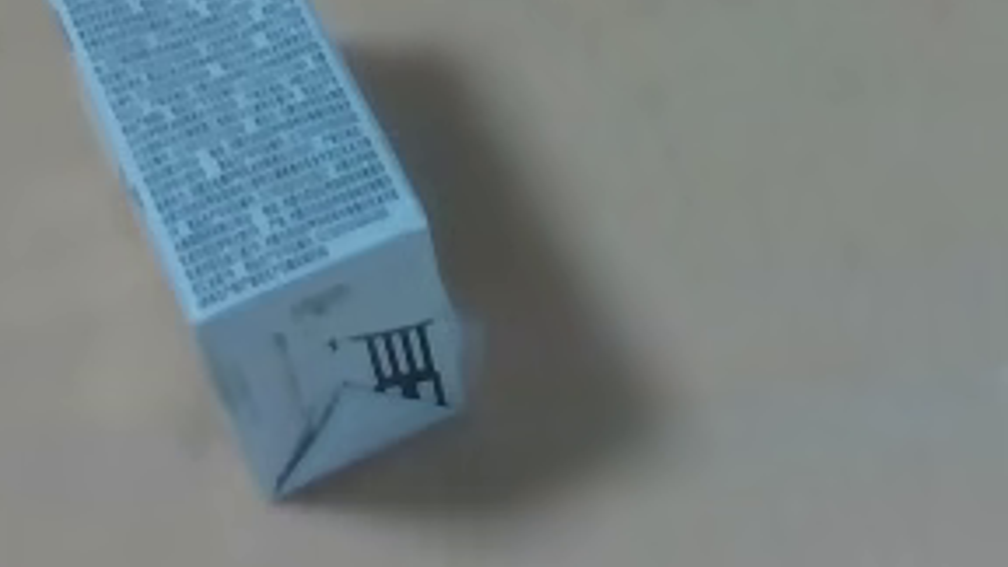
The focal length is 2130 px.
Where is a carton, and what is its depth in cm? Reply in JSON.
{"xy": [271, 197], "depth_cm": 35.8}
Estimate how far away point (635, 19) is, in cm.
46.6
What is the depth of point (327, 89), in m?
0.373
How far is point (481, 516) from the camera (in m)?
0.390
